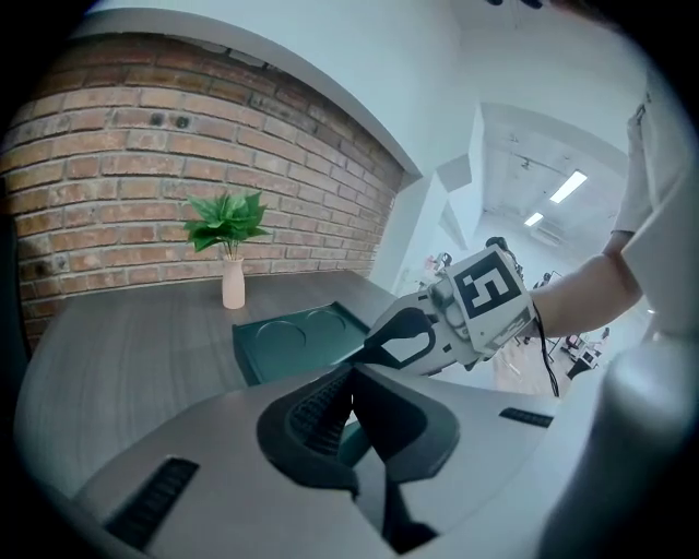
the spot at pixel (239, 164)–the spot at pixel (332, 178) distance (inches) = 14.3
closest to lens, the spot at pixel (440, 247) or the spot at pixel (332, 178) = spot at pixel (332, 178)
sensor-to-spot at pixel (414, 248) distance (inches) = 40.9
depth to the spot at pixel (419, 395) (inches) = 2.5
